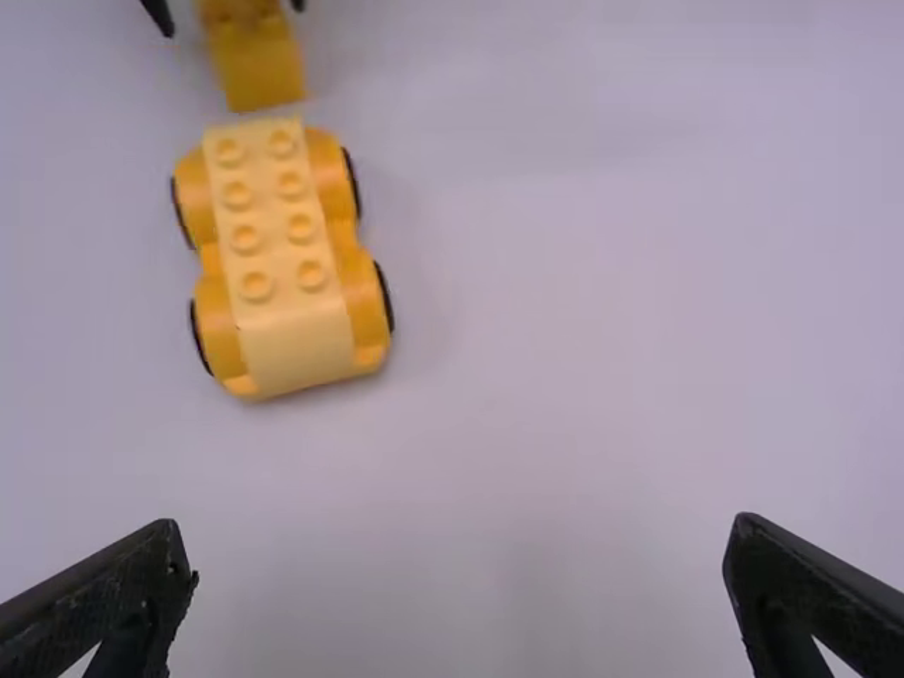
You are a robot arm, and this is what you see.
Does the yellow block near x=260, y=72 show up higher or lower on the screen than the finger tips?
In the photo, the yellow block near x=260, y=72 appears higher than the finger tips.
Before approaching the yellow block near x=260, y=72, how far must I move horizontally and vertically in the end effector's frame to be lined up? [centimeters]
Go 7.7 centimeters to the left and 7.5 centimeters up.
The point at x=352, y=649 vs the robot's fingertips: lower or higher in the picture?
In the picture, the point at x=352, y=649 appears lower than the robot's fingertips.
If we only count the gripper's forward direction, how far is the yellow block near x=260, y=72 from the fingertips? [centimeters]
The yellow block near x=260, y=72: 17.1 centimeters.
